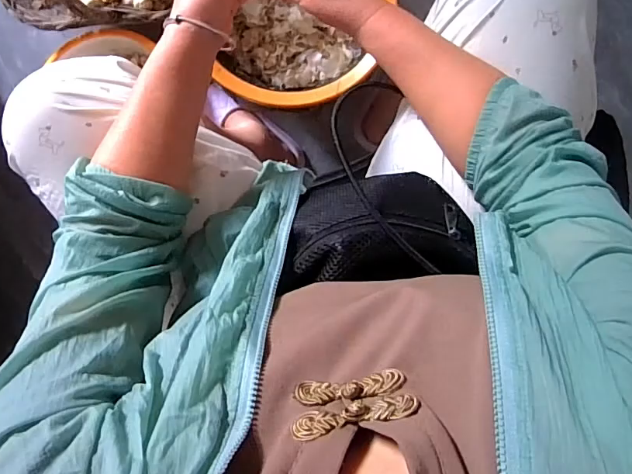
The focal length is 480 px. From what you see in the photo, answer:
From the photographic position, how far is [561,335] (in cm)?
20.4

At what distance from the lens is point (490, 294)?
251 millimetres

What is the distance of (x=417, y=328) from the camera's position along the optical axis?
10.33 inches

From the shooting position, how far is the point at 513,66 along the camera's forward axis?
0.38 meters

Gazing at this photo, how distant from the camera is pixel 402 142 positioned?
0.46m

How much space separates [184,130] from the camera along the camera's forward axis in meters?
0.39

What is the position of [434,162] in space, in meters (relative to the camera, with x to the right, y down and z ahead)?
(0.114, -0.068, 0.441)

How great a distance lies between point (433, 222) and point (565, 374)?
0.679 feet

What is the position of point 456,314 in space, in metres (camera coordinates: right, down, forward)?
(0.080, 0.043, 0.259)

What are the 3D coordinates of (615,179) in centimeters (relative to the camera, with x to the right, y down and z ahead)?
(32.9, -5.2, 43.9)

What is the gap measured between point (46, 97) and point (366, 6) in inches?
12.10

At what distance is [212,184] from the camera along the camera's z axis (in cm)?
44.6

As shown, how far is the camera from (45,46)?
2.693 feet

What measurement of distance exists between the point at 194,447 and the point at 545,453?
0.515ft

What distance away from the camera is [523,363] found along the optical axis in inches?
8.11

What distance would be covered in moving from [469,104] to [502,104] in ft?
0.11
